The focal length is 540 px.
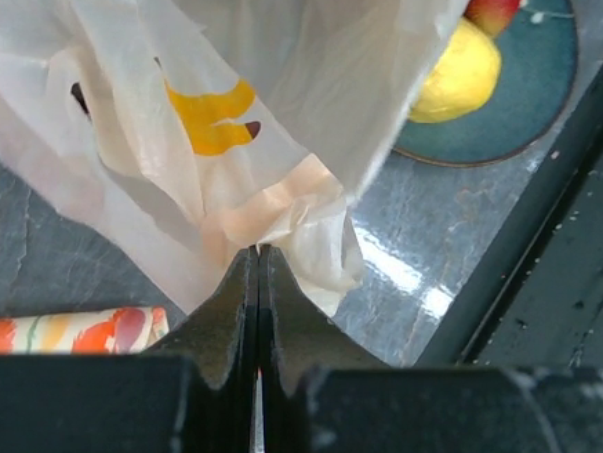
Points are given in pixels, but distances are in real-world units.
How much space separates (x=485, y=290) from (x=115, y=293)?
0.875 ft

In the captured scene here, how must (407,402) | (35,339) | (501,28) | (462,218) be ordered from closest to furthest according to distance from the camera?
(407,402) < (35,339) < (501,28) < (462,218)

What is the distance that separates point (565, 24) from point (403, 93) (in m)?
0.28

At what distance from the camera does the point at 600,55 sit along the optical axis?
45.2 centimetres

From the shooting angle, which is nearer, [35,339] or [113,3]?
[113,3]

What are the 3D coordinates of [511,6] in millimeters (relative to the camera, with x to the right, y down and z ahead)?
(139, -146, 357)

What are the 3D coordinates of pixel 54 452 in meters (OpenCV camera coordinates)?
(-0.014, 0.013, 0.030)

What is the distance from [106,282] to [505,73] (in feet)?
1.08

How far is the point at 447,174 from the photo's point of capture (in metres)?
0.41

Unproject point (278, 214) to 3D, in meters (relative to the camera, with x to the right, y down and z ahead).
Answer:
(-0.007, -0.003, 0.155)

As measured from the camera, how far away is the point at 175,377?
0.115ft

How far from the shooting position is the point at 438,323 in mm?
400

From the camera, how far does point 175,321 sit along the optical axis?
35.8 cm

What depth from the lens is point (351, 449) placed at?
0.03 metres

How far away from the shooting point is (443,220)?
16.05 inches

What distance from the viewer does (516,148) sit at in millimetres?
396

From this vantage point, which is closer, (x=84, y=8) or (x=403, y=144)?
(x=84, y=8)

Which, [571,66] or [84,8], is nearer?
[84,8]

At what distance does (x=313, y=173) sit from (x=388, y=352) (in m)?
0.26

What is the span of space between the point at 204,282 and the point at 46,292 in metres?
0.23

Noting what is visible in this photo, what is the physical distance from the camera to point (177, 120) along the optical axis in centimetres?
17.4

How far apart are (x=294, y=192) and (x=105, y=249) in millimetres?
235

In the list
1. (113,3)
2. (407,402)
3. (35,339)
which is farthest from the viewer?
(35,339)
